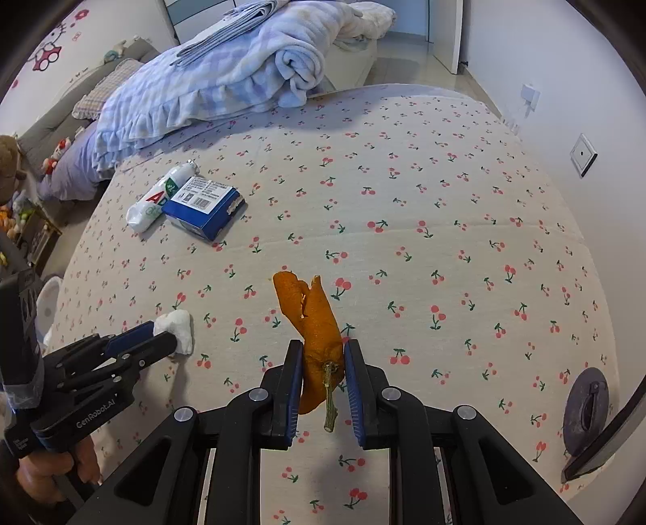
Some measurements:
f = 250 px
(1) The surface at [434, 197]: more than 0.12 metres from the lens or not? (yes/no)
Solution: yes
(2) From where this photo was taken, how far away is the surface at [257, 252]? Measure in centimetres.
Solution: 21.6 centimetres
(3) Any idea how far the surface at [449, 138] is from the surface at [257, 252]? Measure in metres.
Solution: 0.285 metres
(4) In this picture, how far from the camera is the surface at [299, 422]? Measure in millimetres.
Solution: 152 millimetres
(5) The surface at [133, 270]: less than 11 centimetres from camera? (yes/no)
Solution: no
